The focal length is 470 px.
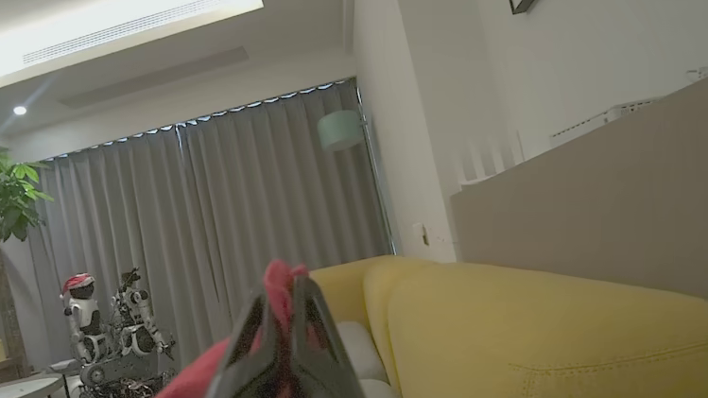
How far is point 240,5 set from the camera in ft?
9.853

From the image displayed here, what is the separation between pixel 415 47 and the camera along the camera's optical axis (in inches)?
72.73

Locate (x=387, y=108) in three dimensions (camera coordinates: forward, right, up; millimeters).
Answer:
(2633, 167, 479)

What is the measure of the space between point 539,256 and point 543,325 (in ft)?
1.990

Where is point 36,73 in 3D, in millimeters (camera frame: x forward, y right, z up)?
(2988, -2153, 875)

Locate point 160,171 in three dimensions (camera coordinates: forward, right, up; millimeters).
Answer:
(3759, -1614, 239)

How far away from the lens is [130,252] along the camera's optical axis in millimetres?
3654

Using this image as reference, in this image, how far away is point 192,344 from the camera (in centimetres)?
355.5

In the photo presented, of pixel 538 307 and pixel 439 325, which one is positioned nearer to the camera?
pixel 538 307

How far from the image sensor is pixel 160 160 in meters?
3.772

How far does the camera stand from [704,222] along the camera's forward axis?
589 millimetres

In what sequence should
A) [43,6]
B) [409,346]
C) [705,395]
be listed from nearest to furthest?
[705,395] → [409,346] → [43,6]

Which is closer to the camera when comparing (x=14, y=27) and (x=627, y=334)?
(x=627, y=334)

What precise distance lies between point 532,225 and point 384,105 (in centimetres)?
177.9

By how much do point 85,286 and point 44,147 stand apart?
1.333 metres

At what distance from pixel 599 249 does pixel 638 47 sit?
0.501 meters

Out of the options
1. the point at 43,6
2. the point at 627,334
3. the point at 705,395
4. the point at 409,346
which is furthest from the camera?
the point at 43,6

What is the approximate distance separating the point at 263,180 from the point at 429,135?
218.5cm

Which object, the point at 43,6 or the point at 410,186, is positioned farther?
the point at 43,6

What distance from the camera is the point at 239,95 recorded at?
12.454 ft

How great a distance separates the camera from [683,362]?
1.362 ft

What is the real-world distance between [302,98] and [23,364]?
284.8 cm

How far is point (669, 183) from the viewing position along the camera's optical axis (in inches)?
25.17
